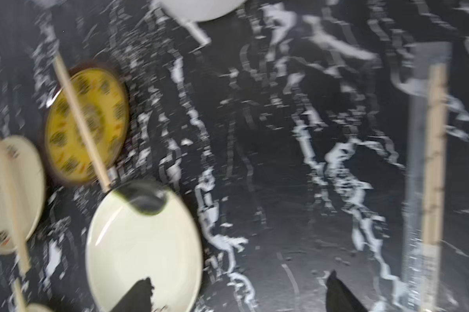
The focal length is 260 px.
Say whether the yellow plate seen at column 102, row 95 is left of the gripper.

yes

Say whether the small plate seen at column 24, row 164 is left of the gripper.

yes

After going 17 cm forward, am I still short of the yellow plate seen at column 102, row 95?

yes

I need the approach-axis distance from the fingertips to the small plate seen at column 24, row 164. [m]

0.259 m forward.

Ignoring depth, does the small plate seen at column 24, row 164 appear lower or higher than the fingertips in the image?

Higher.

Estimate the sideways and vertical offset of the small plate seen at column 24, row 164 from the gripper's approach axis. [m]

0.311 m left, 0.107 m down.

